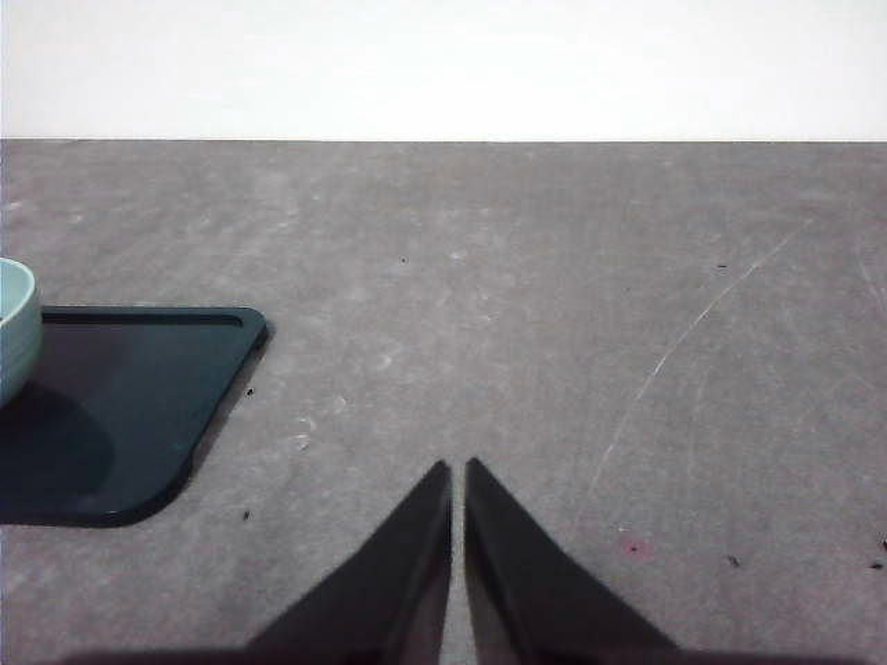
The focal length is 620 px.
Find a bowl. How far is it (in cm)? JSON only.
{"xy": [14, 366], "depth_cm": 29.1}
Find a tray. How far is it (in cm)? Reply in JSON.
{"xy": [108, 419], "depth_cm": 30.9}
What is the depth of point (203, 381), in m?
0.333
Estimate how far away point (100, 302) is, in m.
0.411
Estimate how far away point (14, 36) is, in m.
0.658
